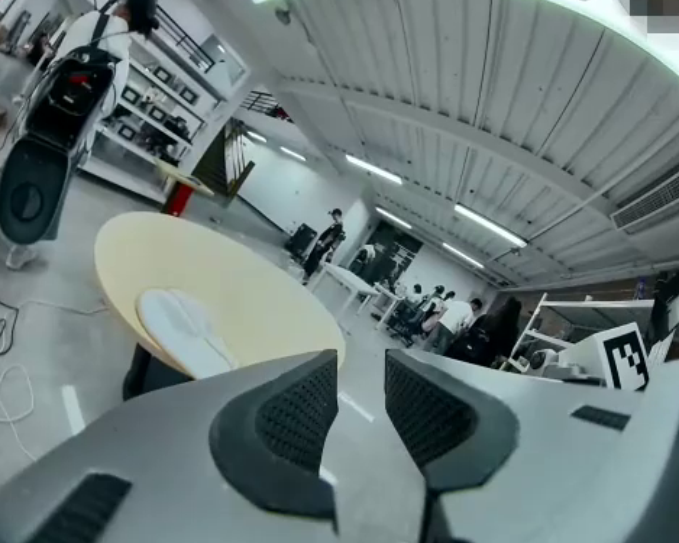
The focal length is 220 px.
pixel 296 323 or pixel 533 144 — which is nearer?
pixel 296 323

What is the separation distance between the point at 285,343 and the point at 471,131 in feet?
8.736

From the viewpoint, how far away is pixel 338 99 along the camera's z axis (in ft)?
8.630

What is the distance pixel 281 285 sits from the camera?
1156 millimetres

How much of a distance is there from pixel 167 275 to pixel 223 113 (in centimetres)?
374.7

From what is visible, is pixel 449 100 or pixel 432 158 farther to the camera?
pixel 432 158

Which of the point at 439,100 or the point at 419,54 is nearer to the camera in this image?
the point at 419,54

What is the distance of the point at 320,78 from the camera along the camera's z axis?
2624 mm

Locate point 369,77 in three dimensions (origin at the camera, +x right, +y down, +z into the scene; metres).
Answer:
(0.330, -2.437, 2.104)

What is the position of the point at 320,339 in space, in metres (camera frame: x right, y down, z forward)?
(-0.080, 0.283, 0.901)

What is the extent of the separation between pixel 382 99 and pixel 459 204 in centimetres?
198.9

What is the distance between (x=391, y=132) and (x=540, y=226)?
2.888 metres

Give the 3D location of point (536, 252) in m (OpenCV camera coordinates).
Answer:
(3.716, -0.261, 3.189)

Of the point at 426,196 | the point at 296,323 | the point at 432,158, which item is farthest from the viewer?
the point at 426,196

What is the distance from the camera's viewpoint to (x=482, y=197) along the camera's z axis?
3094mm

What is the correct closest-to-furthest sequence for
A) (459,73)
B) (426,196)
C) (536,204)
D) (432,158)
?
(459,73)
(536,204)
(432,158)
(426,196)

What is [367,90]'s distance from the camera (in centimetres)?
238.4

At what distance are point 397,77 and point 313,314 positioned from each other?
2650 millimetres

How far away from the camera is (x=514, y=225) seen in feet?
10.111

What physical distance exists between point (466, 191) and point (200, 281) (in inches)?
157.21

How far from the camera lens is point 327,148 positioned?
16.326 ft

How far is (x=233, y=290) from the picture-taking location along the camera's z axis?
79.4 cm

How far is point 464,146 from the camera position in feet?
7.553
